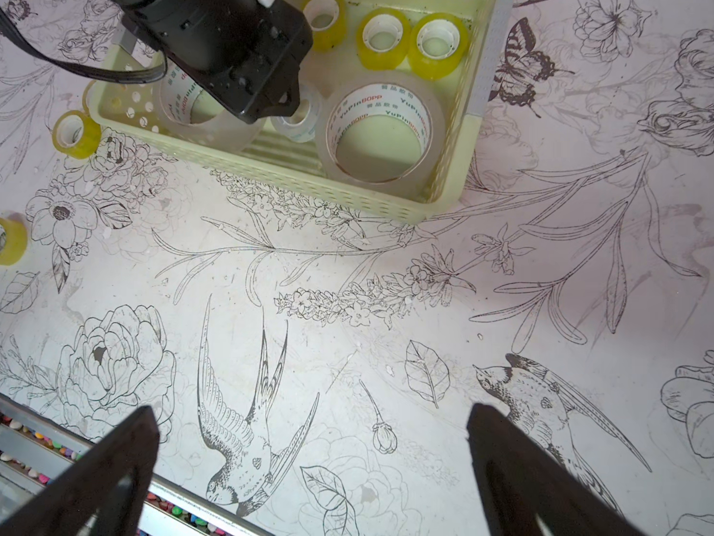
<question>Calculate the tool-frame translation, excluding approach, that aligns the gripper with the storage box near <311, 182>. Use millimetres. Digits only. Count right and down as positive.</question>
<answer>-4, -23</answer>
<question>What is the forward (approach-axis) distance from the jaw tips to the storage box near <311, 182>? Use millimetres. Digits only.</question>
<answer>151</answer>
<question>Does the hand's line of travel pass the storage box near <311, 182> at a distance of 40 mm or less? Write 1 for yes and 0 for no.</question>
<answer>1</answer>
